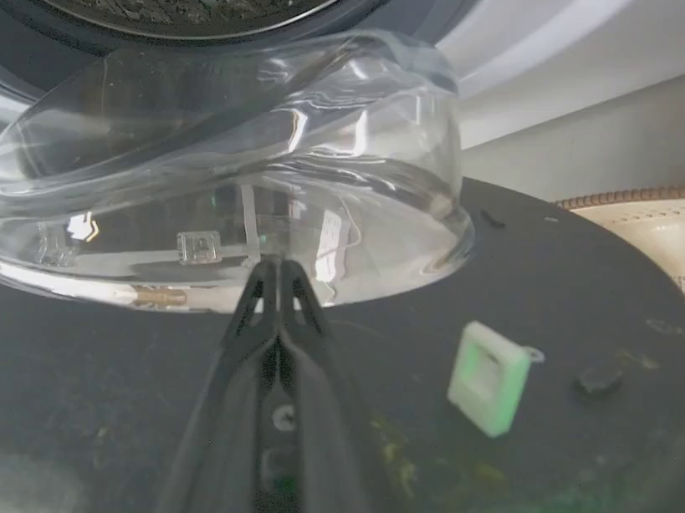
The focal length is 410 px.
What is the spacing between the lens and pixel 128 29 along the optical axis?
355 mm

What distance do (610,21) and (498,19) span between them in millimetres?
64

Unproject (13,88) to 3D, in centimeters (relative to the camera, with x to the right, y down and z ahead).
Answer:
(-24.5, -12.8, 26.3)

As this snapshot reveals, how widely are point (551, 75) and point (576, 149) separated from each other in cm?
24.1

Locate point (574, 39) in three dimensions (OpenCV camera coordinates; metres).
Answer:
(0.151, -0.144, 0.293)

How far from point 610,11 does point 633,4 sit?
11mm

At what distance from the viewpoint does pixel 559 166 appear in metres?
0.58

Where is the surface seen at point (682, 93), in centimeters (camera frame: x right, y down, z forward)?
(34.0, -16.5, 45.9)

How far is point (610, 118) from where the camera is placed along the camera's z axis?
519 mm

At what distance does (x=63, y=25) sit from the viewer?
301mm

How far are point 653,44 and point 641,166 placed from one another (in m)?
0.22

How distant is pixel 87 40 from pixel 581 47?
1.276 feet

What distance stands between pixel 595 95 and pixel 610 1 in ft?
0.62

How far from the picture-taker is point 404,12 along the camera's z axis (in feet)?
0.94

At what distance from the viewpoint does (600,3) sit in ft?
0.85

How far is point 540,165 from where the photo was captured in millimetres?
599

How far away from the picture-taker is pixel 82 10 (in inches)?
12.65

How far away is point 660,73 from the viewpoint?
0.39 metres
